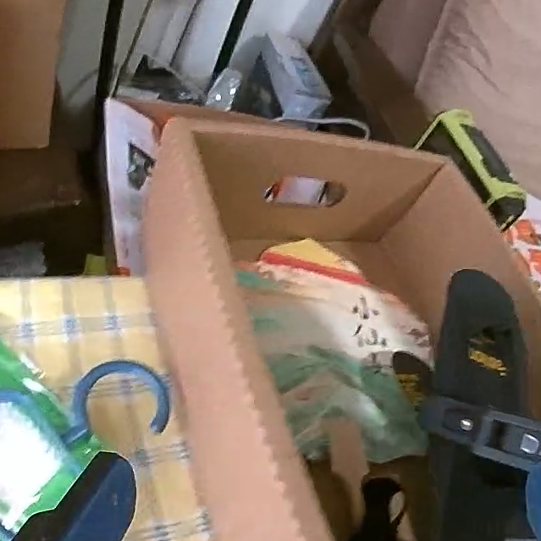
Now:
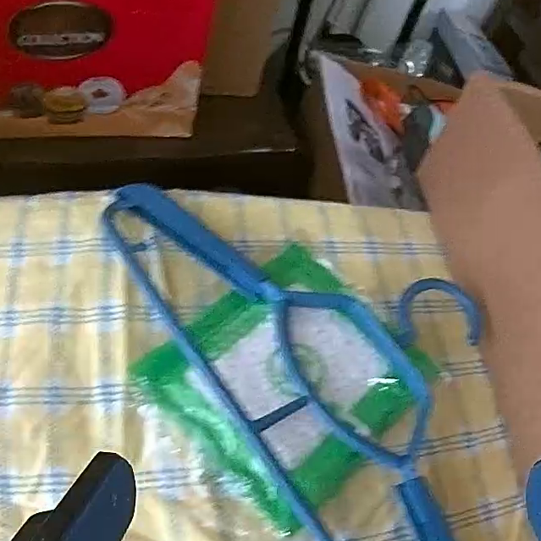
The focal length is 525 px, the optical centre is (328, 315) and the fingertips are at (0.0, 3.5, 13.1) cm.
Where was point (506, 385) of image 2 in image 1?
[205, 472]
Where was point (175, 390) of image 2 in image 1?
out of view
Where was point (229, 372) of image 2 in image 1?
out of view
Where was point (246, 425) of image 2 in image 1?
out of view
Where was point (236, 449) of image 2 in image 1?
out of view
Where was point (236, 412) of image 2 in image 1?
out of view
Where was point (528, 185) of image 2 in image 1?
[191, 253]
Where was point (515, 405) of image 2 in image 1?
[213, 493]
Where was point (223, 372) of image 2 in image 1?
out of view
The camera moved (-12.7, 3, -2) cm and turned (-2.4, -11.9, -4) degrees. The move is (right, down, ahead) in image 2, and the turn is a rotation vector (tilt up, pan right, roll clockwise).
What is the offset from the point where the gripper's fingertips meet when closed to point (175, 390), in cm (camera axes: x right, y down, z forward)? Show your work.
Match in image 1: out of view, so can't triangulate
Depth by eye ≈ 25.6 cm
Right of the camera ≈ -7.8 cm
Down from the camera ≈ 3.8 cm
Offset = (right, down, depth) - fingertips = (-7.8, 3.8, 25.6) - (0.0, 3.5, 13.1) = (-7.8, 0.3, 12.5) cm
Between the fingers? no
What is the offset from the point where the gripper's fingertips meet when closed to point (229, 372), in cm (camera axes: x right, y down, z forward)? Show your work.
Match in image 1: out of view, so can't triangulate
Depth by eye ≈ 26.7 cm
Right of the camera ≈ -5.2 cm
Down from the camera ≈ 2.9 cm
Offset = (right, down, depth) - fingertips = (-5.2, 2.9, 26.7) - (0.0, 3.5, 13.1) = (-5.2, -0.6, 13.6) cm
Between the fingers? no
